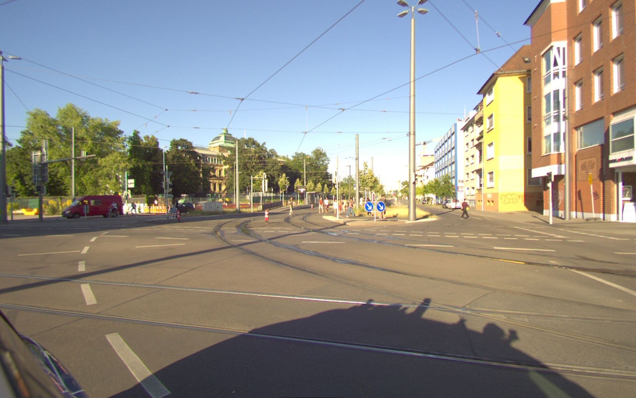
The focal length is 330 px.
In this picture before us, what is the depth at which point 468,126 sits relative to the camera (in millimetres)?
60581

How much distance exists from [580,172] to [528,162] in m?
13.3

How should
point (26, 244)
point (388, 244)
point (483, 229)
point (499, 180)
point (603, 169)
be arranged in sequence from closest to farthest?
point (388, 244)
point (26, 244)
point (483, 229)
point (603, 169)
point (499, 180)

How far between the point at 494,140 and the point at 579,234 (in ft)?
87.1

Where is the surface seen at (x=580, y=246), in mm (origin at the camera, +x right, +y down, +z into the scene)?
(8110, 1446, 10038)

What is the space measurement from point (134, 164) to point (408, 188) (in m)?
74.3

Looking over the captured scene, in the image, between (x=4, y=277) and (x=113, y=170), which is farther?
(x=113, y=170)

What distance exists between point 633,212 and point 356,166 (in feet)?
72.6

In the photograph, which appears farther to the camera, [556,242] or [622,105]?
[622,105]

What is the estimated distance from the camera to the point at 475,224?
812 inches

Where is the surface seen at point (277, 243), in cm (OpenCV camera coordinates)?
(-123, 156, 1149)

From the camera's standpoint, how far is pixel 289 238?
42.2ft

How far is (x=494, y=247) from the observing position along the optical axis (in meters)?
9.87

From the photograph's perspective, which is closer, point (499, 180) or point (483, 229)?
point (483, 229)

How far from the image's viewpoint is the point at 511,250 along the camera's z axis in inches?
364

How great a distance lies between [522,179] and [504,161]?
2.63m

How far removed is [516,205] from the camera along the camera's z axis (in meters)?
36.1

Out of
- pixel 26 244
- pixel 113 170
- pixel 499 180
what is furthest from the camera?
pixel 113 170

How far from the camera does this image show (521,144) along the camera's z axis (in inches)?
1422

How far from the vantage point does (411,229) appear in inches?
644

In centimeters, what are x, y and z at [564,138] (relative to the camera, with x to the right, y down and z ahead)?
(1930, -443, 2531)

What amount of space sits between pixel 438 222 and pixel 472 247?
12856 mm

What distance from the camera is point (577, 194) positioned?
2402 cm
